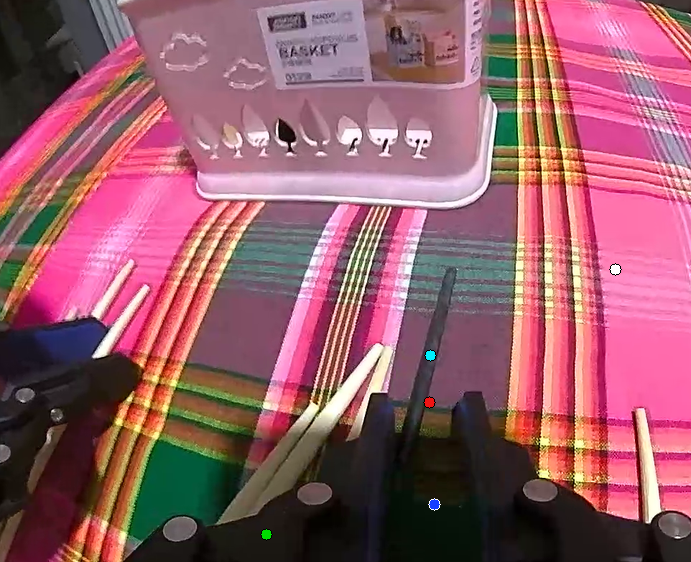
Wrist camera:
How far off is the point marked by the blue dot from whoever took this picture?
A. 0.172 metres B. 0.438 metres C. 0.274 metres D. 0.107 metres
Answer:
D. 0.107 metres
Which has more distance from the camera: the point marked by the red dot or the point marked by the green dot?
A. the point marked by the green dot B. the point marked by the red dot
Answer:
B. the point marked by the red dot
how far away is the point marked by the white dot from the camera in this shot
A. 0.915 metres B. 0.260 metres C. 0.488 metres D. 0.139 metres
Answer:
D. 0.139 metres
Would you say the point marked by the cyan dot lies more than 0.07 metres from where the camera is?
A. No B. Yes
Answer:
B. Yes
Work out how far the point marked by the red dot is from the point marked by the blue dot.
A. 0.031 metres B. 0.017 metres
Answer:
A. 0.031 metres
